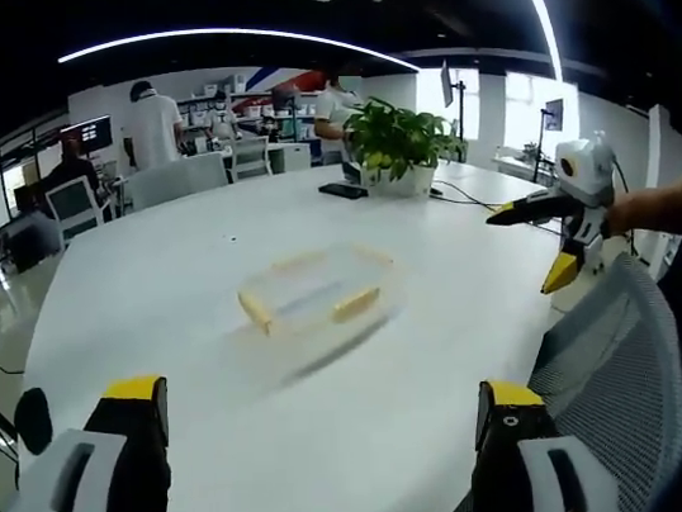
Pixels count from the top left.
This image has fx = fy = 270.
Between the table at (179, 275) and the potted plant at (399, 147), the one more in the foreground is the table.
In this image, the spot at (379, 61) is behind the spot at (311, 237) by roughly 4767 millimeters.
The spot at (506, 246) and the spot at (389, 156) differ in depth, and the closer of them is the spot at (506, 246).
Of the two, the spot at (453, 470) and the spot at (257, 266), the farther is the spot at (257, 266).
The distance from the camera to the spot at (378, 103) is 815 millimeters.
